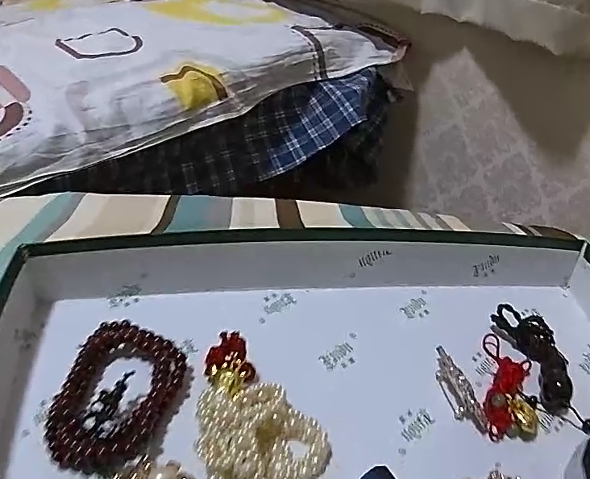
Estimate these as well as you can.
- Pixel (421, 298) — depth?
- 0.26m.
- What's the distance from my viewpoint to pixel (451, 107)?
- 0.88m.
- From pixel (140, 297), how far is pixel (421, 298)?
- 0.15m.
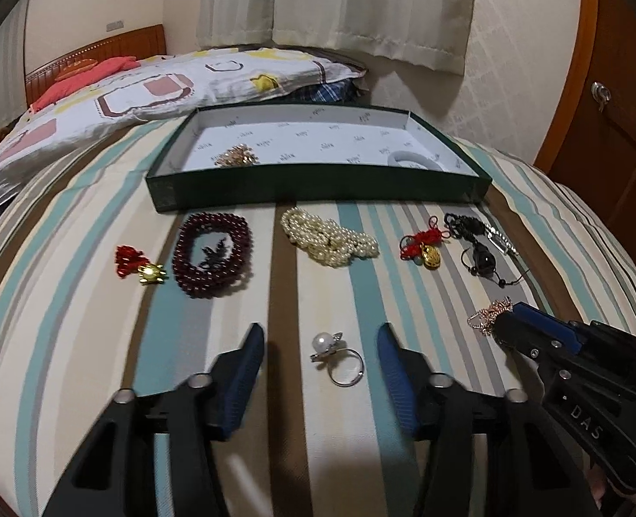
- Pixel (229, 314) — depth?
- 0.14m.
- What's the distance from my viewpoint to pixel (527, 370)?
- 0.12m.
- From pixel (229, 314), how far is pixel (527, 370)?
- 0.19m.
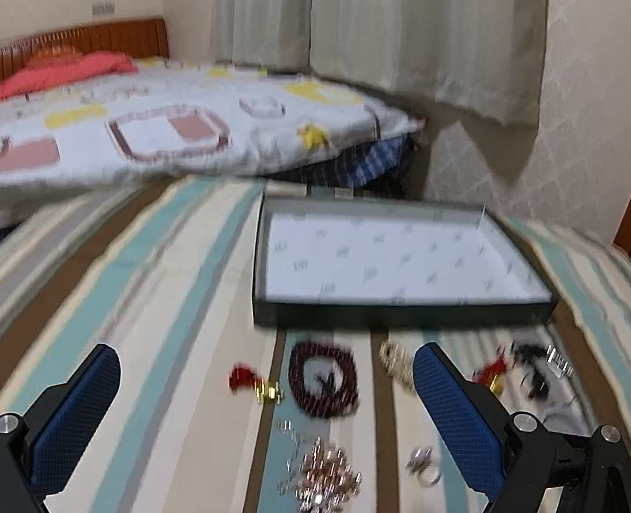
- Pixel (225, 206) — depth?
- 0.48m.
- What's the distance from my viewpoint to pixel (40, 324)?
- 0.26m.
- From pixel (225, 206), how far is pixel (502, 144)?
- 0.85m.
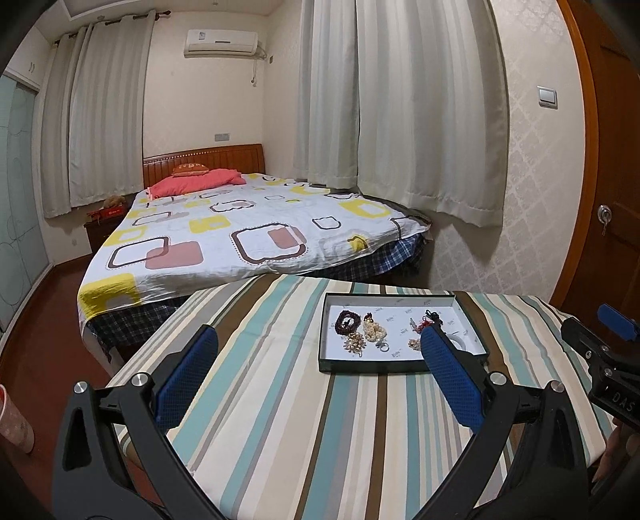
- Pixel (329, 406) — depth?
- 0.33m.
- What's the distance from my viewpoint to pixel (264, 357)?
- 0.42m.
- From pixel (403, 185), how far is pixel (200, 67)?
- 2.53m.
